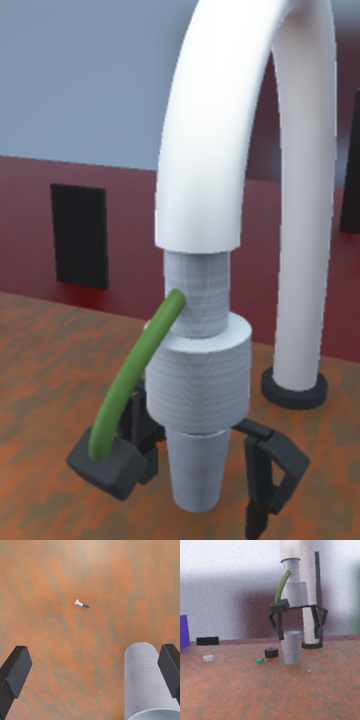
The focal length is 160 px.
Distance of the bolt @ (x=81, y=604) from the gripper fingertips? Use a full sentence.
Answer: Measured at the fingertips, my distance to the bolt @ (x=81, y=604) is 9.3 centimetres.
